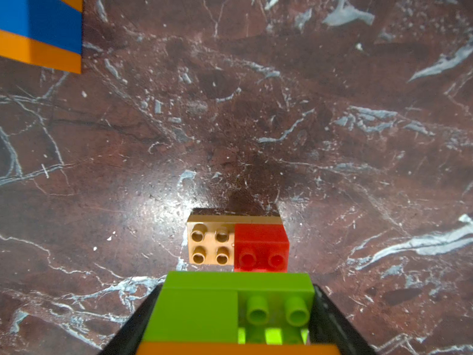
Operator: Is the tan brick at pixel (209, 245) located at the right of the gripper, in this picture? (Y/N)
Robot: N
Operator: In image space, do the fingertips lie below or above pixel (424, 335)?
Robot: above
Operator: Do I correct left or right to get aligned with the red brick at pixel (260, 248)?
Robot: right
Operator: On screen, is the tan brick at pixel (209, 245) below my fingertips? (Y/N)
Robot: N
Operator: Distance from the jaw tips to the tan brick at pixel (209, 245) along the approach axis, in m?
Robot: 0.043 metres
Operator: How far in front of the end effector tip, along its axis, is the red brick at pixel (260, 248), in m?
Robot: 0.025 metres
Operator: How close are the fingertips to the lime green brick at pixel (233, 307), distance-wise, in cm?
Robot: 1.9 centimetres
